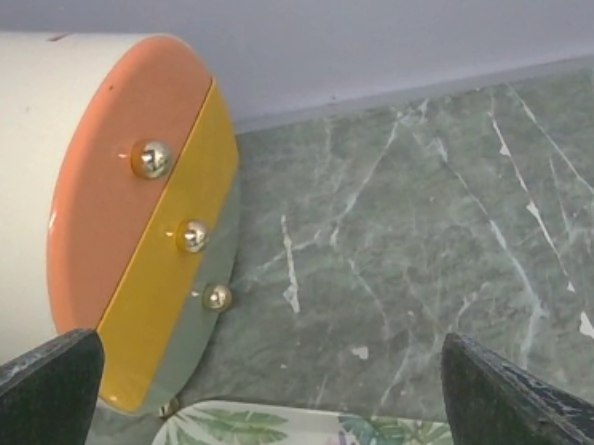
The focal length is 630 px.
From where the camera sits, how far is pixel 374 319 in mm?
510

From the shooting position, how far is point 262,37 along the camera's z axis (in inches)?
23.97

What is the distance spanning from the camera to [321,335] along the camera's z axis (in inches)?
19.89

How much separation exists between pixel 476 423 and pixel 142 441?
0.40 meters

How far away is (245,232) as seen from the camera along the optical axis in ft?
1.90

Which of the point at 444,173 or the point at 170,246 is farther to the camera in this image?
the point at 444,173

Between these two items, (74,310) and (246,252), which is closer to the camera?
(74,310)

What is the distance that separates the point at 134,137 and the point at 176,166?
0.159ft

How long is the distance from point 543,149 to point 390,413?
30.4 centimetres

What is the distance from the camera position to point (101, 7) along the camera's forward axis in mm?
560

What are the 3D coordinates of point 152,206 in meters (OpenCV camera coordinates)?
(-0.085, -0.009, 0.369)

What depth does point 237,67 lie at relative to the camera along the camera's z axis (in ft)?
2.07

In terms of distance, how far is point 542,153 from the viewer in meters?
0.60

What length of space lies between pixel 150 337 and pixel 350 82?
386mm

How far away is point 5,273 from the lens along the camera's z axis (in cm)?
30.6

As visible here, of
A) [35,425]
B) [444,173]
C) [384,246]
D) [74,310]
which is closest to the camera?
[35,425]

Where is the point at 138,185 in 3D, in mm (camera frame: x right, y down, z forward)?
(-89, -20, 353)

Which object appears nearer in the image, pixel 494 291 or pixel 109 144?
pixel 109 144

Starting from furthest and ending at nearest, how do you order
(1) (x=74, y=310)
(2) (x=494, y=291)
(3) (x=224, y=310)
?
(2) (x=494, y=291), (3) (x=224, y=310), (1) (x=74, y=310)

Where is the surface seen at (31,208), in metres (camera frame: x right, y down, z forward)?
(-0.128, -0.007, 0.300)

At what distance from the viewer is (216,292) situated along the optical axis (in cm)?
46.6

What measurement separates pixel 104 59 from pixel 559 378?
1.259 feet

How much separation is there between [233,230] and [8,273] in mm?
226
